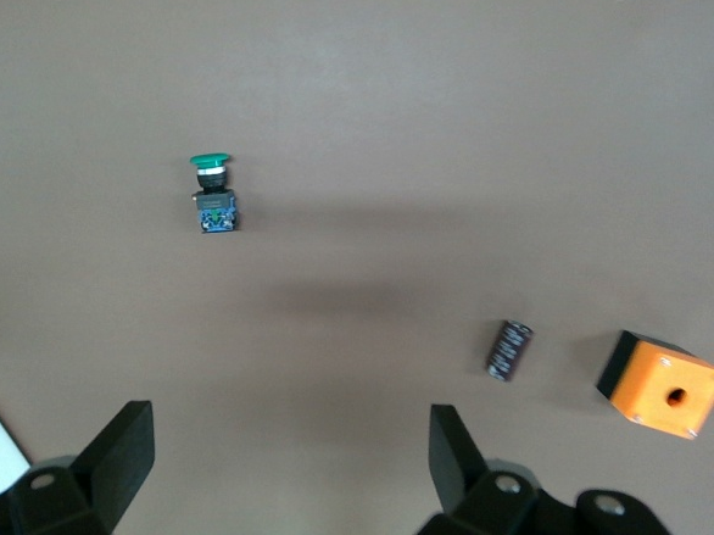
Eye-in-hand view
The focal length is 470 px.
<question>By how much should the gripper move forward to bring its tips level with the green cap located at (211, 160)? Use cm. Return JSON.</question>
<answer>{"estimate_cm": 31.7}</answer>
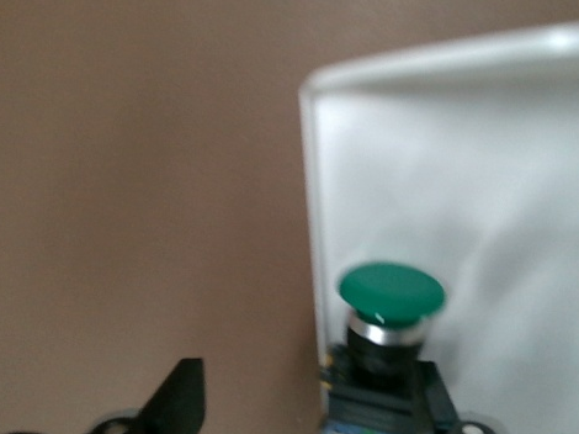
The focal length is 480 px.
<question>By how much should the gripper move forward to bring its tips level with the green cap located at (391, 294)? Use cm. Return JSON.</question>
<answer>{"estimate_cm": 0.9}</answer>
